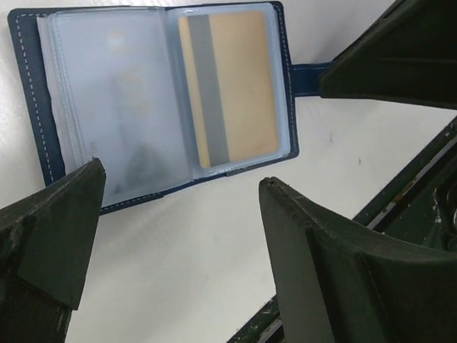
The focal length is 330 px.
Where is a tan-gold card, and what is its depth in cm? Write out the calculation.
Position in the image: (224, 45)
Endpoints: (220, 13), (241, 160)
Size in pixels = √((241 − 220)² + (160 − 13)²) = 148 px
Real size ≈ 8.7 cm
Depth = focal length × real size ÷ size in pixels = 330 × 8.7 ÷ 148 = 19.4 cm
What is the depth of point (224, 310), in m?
0.220
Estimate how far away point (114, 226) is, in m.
0.186
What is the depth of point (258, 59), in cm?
20.2
